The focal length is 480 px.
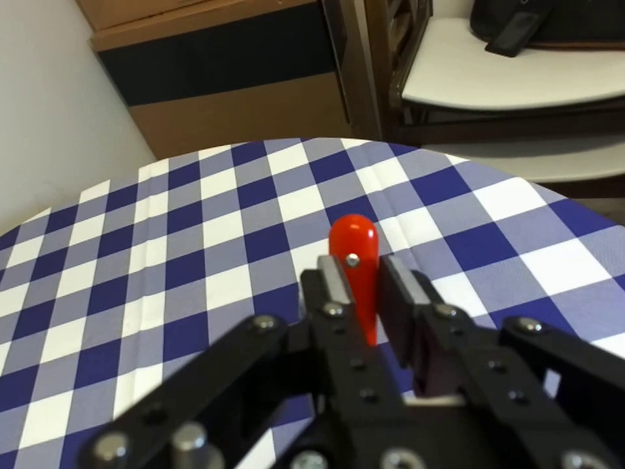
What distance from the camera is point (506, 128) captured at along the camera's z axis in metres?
0.927

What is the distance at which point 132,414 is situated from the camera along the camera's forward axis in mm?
86

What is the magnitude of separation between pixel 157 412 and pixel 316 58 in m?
1.027

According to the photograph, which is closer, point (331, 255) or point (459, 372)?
point (459, 372)

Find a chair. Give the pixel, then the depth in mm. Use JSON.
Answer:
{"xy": [512, 72], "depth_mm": 861}

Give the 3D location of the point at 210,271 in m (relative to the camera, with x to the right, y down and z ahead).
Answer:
(-0.102, 0.037, 0.470)

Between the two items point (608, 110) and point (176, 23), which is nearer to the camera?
point (608, 110)

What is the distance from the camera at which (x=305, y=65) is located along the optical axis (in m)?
1.045

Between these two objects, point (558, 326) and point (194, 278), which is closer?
point (558, 326)

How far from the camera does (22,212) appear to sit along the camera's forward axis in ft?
2.907

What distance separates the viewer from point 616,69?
0.782 m

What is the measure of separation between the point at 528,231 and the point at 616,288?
2.93 inches

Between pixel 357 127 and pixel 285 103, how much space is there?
0.583ft

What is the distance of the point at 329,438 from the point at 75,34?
4.050 feet

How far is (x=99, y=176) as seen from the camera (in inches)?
43.49

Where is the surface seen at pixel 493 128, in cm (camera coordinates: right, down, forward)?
(33.9, -20.0, 93.5)

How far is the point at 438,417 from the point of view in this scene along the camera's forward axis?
9.5 cm

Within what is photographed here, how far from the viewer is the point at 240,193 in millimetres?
546
